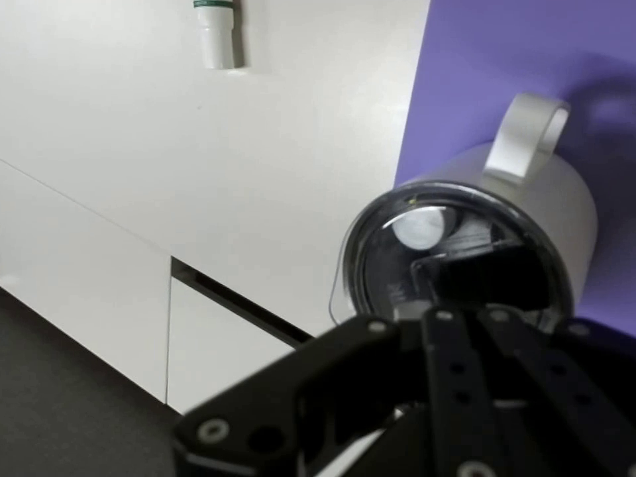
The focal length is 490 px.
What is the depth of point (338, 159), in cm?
29.7
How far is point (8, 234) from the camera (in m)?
0.53
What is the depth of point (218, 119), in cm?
33.4
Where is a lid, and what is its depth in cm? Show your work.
Position in the image: (444, 246)
Edges: (341, 250), (559, 258)
Size in the image = √((559 − 341)² + (258 − 250)²) = 218 px
Real size ≈ 7.4 cm
Depth = focal length × real size ÷ size in the image = 490 × 7.4 ÷ 218 = 16.6 cm
